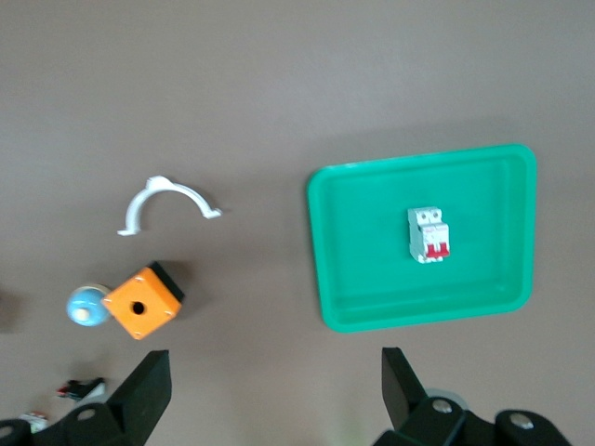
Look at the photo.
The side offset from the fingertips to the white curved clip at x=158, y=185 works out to 19.1cm left.
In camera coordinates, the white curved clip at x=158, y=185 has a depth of 52.0cm.
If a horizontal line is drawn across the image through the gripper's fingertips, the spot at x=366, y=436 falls below it.
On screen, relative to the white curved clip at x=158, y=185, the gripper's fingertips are lower.
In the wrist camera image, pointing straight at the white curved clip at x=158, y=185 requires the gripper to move up.
